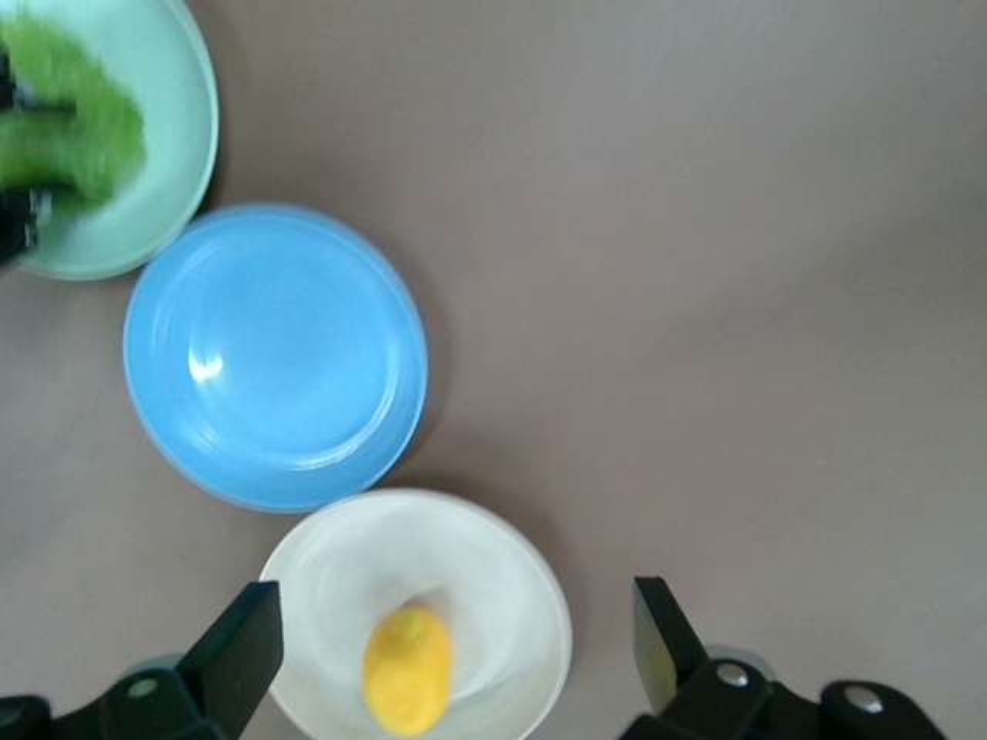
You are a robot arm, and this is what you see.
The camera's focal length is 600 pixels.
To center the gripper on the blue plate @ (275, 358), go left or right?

Left.

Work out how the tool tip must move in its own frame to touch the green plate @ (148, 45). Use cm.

Left: 20.2 cm, then up: 23.7 cm, then forward: 23.2 cm.

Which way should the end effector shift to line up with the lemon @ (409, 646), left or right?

Left.

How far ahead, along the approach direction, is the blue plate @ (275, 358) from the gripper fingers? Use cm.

Roughly 24.8 cm.

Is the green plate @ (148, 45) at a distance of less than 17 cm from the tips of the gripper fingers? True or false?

False.

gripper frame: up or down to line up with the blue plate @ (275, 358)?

Up.

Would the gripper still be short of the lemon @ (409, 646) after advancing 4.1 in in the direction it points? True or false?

True.

